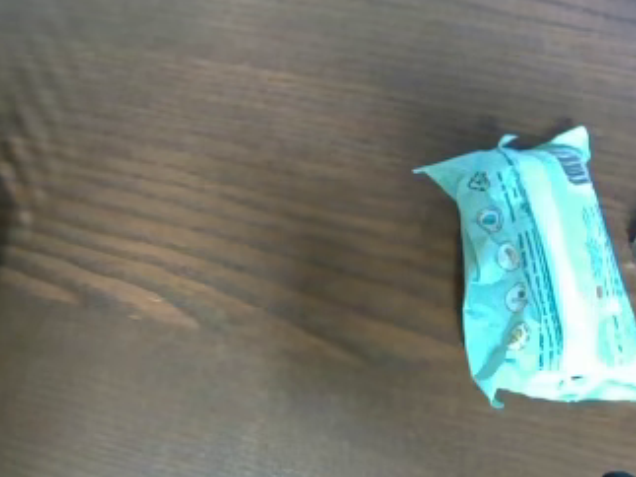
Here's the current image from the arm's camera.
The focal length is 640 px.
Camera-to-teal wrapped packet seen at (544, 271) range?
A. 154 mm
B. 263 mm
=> B
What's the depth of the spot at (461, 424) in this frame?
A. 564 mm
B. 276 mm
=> B
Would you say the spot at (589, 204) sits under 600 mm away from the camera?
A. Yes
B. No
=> A
